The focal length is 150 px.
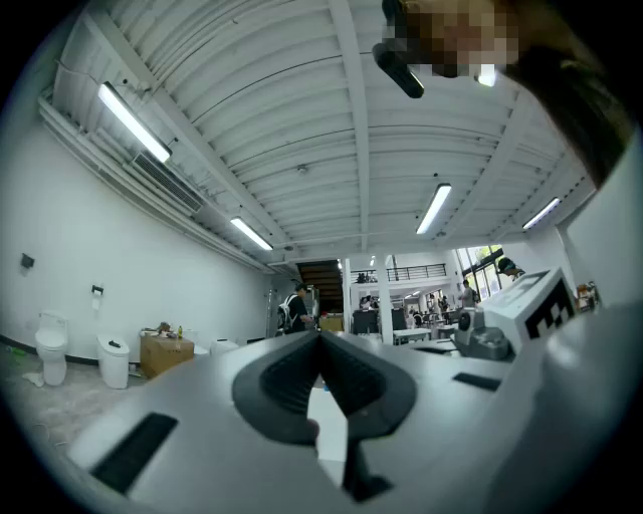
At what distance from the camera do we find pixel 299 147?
4.749 ft

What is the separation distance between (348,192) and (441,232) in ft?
6.308

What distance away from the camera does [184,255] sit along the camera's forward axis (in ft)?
7.453

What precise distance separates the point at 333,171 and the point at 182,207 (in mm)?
2350

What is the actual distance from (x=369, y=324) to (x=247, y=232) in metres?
3.192

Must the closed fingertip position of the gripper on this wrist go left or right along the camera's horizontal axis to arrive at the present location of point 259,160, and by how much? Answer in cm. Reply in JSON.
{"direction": "left", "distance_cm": 71.8}

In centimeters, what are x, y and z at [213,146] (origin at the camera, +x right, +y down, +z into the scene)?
(-121.3, -127.7, 129.8)

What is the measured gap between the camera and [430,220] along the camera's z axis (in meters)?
2.034

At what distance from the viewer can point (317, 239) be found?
9.699 feet

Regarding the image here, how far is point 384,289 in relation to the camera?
3.178 metres

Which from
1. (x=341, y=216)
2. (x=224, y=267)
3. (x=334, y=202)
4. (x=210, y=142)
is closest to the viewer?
(x=210, y=142)

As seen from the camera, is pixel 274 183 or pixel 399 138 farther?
pixel 274 183

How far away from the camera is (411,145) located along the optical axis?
1305 mm

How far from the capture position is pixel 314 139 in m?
1.364

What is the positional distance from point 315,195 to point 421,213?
193.7 centimetres

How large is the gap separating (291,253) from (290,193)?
2025 millimetres

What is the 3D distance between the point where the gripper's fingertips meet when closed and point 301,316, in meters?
2.260

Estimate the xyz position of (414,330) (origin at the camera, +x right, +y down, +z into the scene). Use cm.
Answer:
(201.5, 157.4, 267.0)

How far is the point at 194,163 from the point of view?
4.706ft

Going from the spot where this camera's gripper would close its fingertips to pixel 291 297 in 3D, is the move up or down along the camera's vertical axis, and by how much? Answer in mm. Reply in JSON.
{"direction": "down", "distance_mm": 600}

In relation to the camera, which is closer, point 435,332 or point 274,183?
point 274,183

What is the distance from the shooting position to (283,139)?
1349 millimetres

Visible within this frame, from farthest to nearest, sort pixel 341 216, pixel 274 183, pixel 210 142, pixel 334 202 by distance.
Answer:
pixel 341 216
pixel 334 202
pixel 274 183
pixel 210 142

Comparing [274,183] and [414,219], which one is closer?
[274,183]

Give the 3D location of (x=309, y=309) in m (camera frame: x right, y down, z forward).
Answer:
(-0.219, 1.366, 3.704)

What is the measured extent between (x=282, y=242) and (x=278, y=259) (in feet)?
3.862

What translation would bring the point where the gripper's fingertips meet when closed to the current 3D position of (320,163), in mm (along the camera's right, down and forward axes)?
(21, -1178, 1538)
